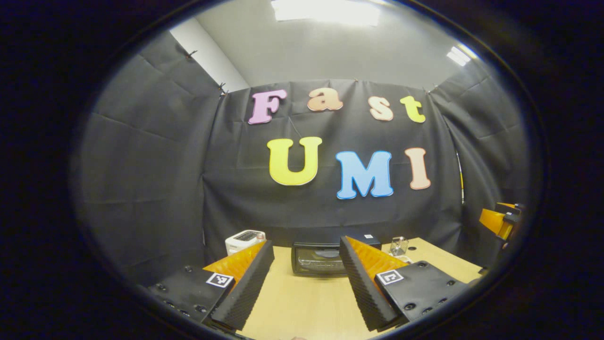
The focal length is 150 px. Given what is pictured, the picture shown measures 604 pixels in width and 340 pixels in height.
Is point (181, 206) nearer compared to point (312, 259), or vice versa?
point (312, 259)

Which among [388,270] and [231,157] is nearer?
[388,270]

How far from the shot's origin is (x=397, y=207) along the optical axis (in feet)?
2.59

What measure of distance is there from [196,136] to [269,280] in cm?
111.3

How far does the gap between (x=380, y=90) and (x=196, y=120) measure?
5.086ft

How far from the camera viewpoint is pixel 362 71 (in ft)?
5.67

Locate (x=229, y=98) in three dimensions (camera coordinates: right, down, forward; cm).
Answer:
(-70.6, -82.0, 118.4)

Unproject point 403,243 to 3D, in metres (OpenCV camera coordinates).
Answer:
(0.541, 0.427, 0.585)

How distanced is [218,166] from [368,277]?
3.631 ft

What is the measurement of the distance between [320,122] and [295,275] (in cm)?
103.8

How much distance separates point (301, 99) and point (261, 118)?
35.7 centimetres

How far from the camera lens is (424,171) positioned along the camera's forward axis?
31.42 inches

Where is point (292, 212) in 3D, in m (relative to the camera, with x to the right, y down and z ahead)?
(-0.058, 0.269, 0.875)

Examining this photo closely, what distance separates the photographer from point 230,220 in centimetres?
91.7

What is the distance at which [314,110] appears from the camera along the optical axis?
1027mm

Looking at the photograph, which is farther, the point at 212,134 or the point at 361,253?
the point at 212,134

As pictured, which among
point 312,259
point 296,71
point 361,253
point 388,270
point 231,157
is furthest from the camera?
point 296,71

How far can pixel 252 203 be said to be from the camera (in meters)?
0.91

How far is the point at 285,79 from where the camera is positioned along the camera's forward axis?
2229mm

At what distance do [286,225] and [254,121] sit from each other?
88.8 centimetres

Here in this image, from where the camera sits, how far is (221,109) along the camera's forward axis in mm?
1127

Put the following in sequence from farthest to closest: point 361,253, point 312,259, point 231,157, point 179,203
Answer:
point 231,157 > point 179,203 > point 312,259 > point 361,253

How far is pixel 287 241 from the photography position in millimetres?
849
